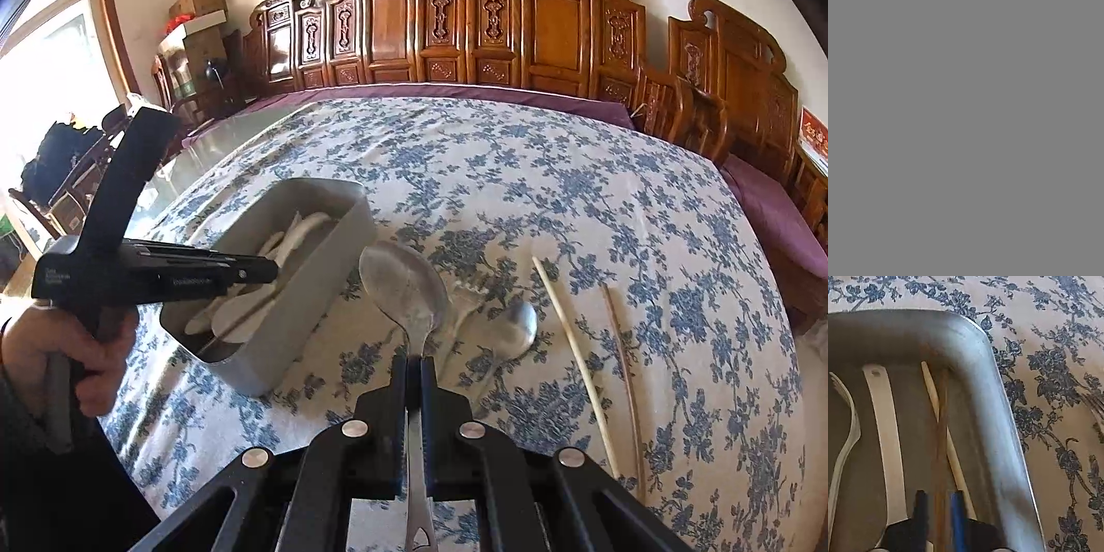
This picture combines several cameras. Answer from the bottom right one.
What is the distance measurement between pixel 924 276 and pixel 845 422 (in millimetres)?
191

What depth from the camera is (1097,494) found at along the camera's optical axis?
19.6 cm

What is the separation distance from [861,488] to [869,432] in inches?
1.46

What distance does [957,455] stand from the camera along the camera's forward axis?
18.4 centimetres

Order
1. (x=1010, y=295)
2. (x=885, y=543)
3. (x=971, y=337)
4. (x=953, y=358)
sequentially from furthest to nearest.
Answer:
1. (x=1010, y=295)
2. (x=953, y=358)
3. (x=971, y=337)
4. (x=885, y=543)

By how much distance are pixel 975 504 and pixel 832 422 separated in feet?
0.342

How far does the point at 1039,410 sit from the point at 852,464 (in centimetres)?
14.4

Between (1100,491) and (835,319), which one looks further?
(1100,491)

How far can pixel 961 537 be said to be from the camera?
87 millimetres

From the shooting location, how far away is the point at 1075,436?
0.718 feet

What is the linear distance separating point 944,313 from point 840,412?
0.093 m

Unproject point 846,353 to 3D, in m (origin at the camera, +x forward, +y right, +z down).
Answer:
(0.180, -0.079, -0.041)

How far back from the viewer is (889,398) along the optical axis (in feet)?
0.626

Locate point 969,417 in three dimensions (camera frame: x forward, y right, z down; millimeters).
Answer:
(201, 2, 2)

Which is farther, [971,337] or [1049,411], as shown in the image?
[1049,411]

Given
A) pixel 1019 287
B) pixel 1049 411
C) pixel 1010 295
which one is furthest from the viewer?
pixel 1019 287

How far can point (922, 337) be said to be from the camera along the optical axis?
186 mm

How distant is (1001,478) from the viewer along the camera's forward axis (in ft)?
0.533

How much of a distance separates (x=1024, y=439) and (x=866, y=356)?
125 mm

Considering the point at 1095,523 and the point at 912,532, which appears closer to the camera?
the point at 912,532

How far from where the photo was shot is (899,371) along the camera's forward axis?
0.671ft

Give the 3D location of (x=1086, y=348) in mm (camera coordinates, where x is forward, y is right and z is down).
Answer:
(286, 129, -70)

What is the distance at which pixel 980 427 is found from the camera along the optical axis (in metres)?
0.192
